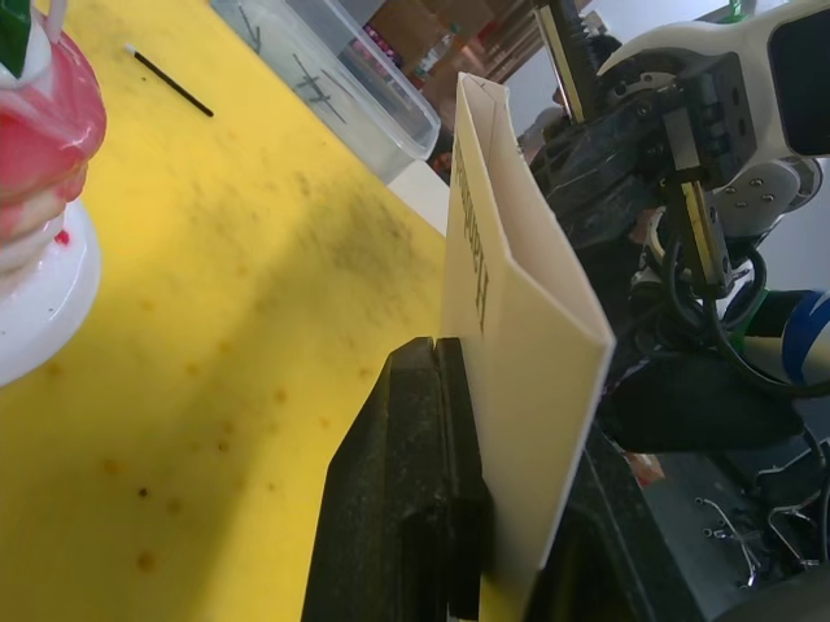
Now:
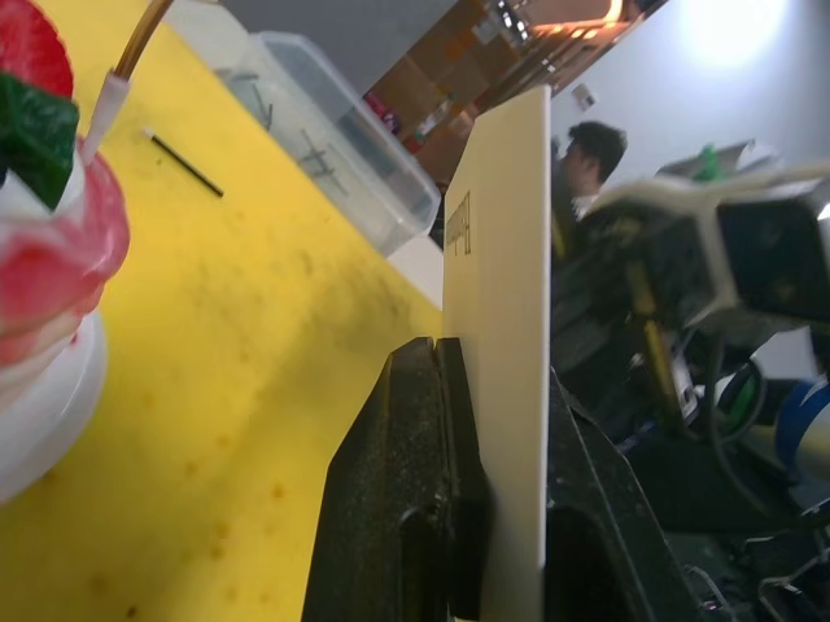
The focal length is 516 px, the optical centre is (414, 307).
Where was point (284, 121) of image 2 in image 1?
[274, 44]
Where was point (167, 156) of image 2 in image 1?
[153, 74]
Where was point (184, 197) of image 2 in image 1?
[173, 115]
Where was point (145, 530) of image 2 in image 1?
[151, 421]
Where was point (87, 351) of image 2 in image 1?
[79, 257]
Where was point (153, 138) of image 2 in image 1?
[136, 54]
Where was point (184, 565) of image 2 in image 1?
[191, 455]
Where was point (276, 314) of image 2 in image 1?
[274, 232]
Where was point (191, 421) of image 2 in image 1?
[191, 327]
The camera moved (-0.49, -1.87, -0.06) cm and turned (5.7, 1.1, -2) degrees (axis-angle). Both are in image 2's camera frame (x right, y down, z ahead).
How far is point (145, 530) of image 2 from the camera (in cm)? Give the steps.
Match in image 1: (151, 421)
Lens distortion: small
Without the rotation = (151, 421) rotated by (-5.7, -1.1, 2) degrees = (126, 468)
Disparity in y = 468 - 530 = -62 px
Pixels from centre = 468 - 307 = 161 px
Depth = (focal length * move down - pixels from centre * move ahead) / disparity = (516 * (-1.87) - 161 * (-0.06)) / (-62) = (-964.92 - (-9.66)) / (-62) = -955.26 / (-62) = 15.4 cm
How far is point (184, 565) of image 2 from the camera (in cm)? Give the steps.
Match in image 1: (191, 455)
Lens distortion: small
Without the rotation = (191, 455) rotated by (-5.7, -1.1, 2) degrees = (165, 505)
Disparity in y = 505 - 565 = -60 px
Pixels from centre = 505 - 307 = 198 px
Depth = (focal length * move down - pixels from centre * move ahead) / disparity = (516 * (-1.87) - 198 * (-0.06)) / (-60) = (-964.92 - (-11.88)) / (-60) = -953.04 / (-60) = 15.9 cm
